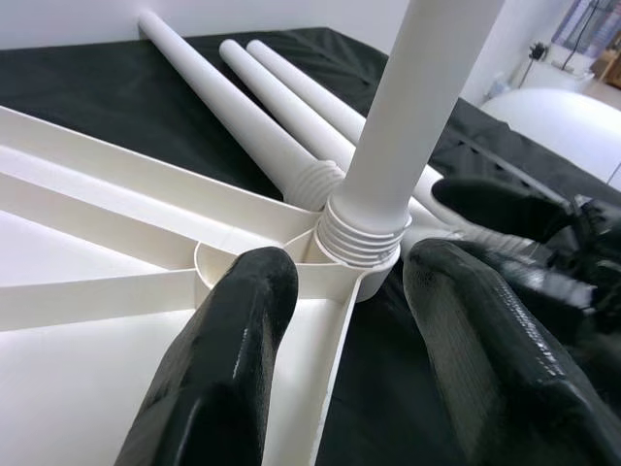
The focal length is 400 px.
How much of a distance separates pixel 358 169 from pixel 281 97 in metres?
0.247

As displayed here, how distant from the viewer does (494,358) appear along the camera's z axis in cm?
6.2

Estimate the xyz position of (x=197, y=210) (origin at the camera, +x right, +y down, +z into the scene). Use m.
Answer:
(-0.087, -0.018, 0.296)

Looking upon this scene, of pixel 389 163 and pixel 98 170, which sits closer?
pixel 389 163

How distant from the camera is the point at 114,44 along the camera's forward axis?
1.690 feet

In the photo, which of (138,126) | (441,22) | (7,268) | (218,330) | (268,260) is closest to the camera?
(218,330)

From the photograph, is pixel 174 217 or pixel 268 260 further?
pixel 174 217

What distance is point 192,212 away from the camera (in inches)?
11.69

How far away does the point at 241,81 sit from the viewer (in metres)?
0.517

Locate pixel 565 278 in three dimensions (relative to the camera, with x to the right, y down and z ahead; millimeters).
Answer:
(120, 21, 188)

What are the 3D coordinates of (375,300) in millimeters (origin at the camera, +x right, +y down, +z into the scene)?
(44, 47, 281)

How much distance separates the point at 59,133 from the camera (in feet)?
0.947

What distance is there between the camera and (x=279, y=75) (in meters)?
0.506

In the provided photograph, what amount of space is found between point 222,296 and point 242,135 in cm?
32.7

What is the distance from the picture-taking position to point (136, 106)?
0.411 metres

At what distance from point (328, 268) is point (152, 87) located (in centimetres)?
34.4

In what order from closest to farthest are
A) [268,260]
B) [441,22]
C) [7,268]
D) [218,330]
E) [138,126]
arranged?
[218,330] → [268,260] → [441,22] → [7,268] → [138,126]

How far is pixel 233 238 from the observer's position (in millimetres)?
288

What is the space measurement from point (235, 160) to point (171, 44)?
0.201 meters

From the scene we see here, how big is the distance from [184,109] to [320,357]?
332mm

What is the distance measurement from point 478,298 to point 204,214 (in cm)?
25.4

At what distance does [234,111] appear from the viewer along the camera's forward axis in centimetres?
38.7

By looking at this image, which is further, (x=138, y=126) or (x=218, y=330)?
(x=138, y=126)
